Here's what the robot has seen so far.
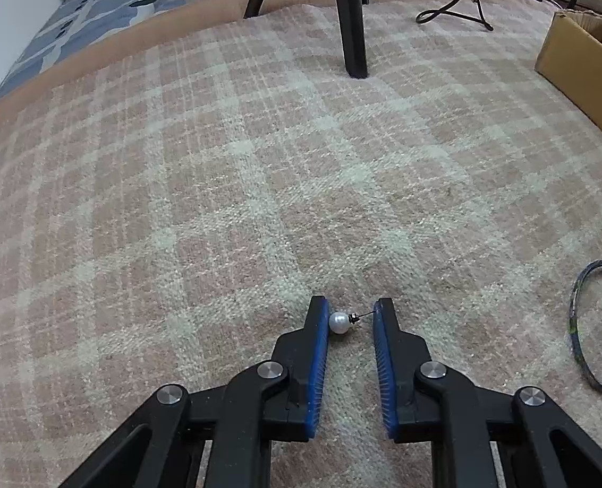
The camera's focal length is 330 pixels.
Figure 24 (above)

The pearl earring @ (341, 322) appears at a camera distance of 11.6 cm.
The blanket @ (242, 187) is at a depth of 15.4 cm.
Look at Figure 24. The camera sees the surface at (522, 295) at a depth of 12.0 cm.
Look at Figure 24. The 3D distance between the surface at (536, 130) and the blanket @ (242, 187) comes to 18.8 cm.
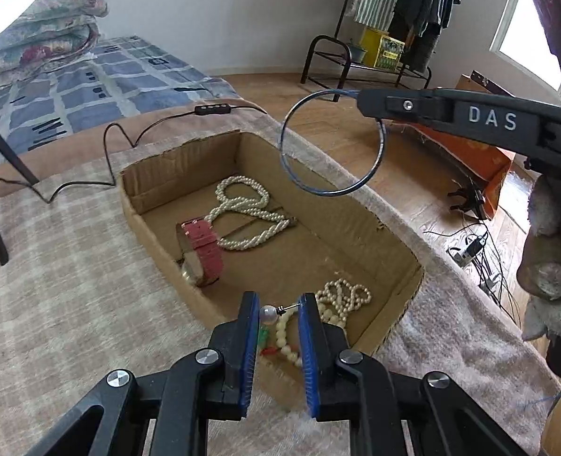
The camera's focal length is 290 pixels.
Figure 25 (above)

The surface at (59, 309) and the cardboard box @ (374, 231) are 30.8 cm apart.
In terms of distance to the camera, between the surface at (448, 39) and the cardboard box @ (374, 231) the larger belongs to the surface at (448, 39).
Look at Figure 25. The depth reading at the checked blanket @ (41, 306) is 18.8 cm.
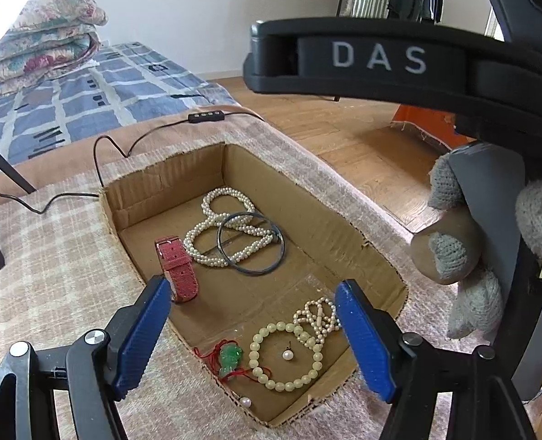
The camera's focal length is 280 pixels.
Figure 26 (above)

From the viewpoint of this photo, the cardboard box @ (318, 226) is 28.3 cm away.
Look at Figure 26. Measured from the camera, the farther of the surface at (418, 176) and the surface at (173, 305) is the surface at (418, 176).
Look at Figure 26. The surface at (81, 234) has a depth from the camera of 26.7 cm.
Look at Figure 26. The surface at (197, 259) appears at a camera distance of 26.7 cm.
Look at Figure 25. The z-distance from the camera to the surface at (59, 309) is 19.4 cm.
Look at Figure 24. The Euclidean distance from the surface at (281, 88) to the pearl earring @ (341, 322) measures 14.7 cm.
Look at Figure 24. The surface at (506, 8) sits 26.8 cm from the camera.
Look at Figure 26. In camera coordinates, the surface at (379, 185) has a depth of 104.6 cm.
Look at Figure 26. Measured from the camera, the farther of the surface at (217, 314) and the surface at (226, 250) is the surface at (226, 250).
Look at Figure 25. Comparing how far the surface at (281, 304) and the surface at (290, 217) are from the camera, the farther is the surface at (290, 217).
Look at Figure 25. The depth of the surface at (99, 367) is 17.5 cm.
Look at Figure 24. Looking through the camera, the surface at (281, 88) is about 18.8 cm away.
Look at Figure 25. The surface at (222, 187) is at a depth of 33.4 cm.
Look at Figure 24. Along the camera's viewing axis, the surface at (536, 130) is 16.5 cm out.
